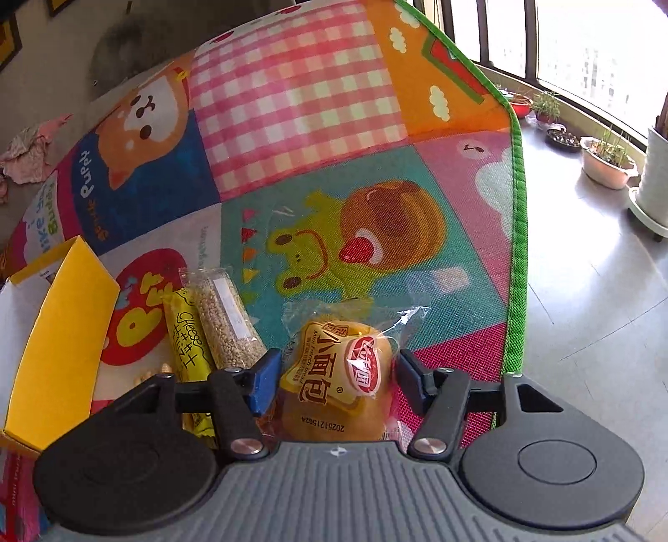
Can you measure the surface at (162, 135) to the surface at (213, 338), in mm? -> 233 millimetres.
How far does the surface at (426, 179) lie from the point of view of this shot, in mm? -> 252 millimetres.
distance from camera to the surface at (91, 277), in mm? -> 219 millimetres.
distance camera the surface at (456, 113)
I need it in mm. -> 273 millimetres.
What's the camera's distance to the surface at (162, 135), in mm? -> 264 millimetres.
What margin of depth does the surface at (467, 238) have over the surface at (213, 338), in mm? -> 33 millimetres.
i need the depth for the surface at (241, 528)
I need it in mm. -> 34 millimetres.
